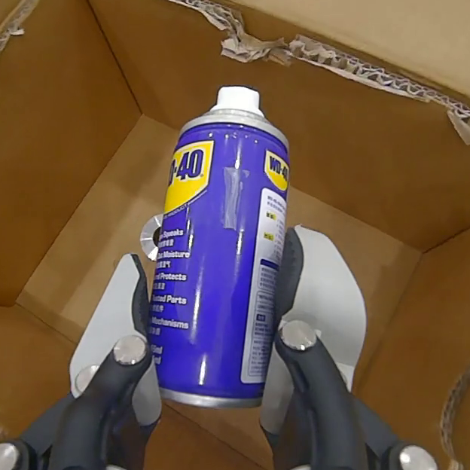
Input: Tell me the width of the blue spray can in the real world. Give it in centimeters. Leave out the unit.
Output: 3.9
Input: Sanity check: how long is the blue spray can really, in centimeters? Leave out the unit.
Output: 10.3
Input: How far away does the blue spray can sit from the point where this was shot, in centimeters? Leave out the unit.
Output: 10.9
